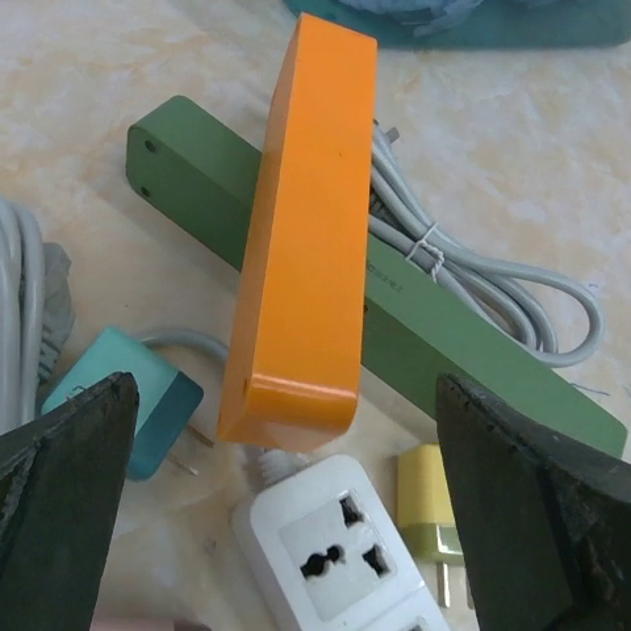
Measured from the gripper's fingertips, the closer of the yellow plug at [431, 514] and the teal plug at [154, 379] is the teal plug.
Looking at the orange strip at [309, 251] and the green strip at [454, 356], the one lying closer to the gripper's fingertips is the orange strip.
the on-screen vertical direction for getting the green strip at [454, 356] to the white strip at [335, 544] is down
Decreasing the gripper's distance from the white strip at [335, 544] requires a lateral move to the right.
